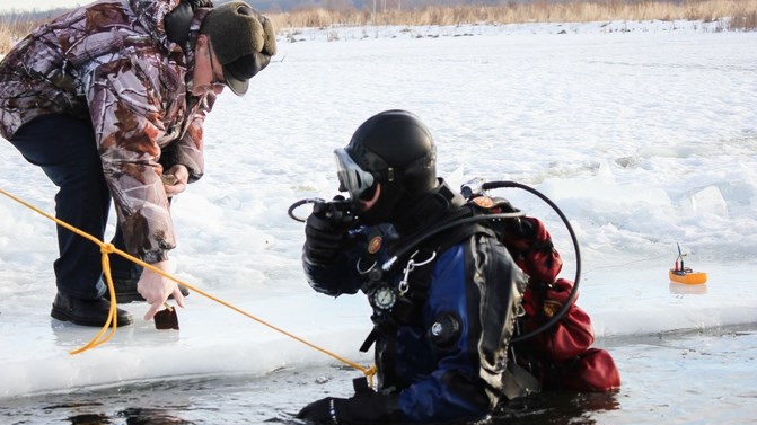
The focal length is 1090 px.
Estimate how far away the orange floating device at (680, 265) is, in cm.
528.5
